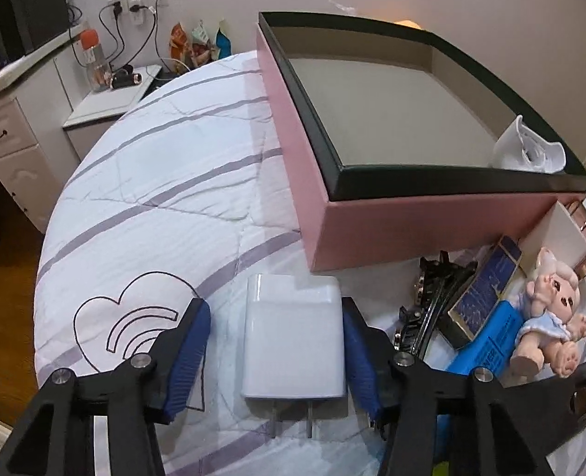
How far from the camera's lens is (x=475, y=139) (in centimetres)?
21.9

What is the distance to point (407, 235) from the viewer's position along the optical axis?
0.397 ft

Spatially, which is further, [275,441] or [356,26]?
[356,26]

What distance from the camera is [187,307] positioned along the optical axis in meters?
0.10

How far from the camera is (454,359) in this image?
0.353 ft

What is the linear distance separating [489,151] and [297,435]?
0.27 meters

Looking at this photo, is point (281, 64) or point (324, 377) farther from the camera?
point (281, 64)

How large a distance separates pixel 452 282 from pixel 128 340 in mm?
151

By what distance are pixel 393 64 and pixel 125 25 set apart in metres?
1.07

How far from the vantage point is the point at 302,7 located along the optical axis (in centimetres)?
82.3

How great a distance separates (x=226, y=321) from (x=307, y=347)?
0.04 metres

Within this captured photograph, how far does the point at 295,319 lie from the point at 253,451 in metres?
0.06

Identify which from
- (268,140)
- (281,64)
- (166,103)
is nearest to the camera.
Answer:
(281,64)

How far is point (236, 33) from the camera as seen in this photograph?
88.3 cm

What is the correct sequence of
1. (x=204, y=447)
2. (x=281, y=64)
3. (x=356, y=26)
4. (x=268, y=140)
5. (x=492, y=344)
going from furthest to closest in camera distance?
(x=356, y=26), (x=268, y=140), (x=281, y=64), (x=492, y=344), (x=204, y=447)

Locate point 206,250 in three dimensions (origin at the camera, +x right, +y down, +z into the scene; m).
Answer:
(-0.041, 0.006, 0.132)

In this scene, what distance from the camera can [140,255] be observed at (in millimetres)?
126

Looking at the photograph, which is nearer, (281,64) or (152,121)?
(281,64)

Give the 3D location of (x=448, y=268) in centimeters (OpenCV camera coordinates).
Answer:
(7.8, 1.5, 12.8)

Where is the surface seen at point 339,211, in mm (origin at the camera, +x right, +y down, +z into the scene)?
(17, -9, 100)

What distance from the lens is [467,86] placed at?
0.25 meters

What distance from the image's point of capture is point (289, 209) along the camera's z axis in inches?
6.03

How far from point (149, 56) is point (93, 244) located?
1161 mm
